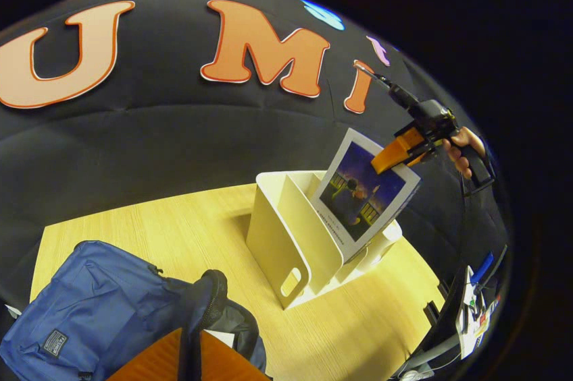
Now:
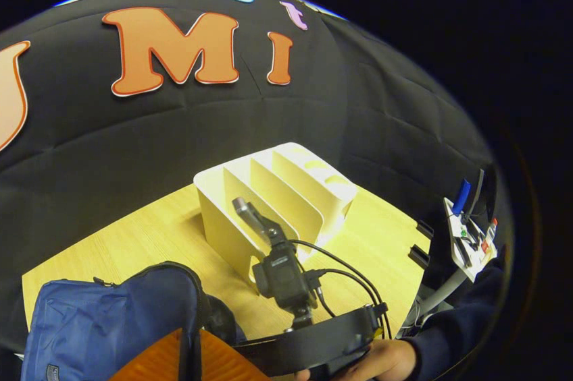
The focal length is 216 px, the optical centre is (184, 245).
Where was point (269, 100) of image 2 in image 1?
[339, 124]
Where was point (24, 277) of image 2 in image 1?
[47, 228]
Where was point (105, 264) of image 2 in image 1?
[136, 238]
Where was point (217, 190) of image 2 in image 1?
[275, 196]
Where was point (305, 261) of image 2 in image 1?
[335, 289]
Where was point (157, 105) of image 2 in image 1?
[236, 98]
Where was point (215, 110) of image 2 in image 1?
[288, 120]
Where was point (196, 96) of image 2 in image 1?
[275, 101]
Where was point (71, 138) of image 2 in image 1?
[146, 105]
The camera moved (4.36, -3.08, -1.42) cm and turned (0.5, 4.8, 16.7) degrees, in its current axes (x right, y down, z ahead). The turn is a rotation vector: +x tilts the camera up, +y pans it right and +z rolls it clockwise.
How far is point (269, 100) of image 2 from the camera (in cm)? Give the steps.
In image 1: (339, 124)
Lens distortion: too large to triangulate
Depth by eye ≈ 53.7 cm
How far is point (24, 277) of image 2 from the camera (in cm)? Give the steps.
In image 1: (47, 228)
Lens distortion: too large to triangulate
Depth by eye ≈ 55.9 cm
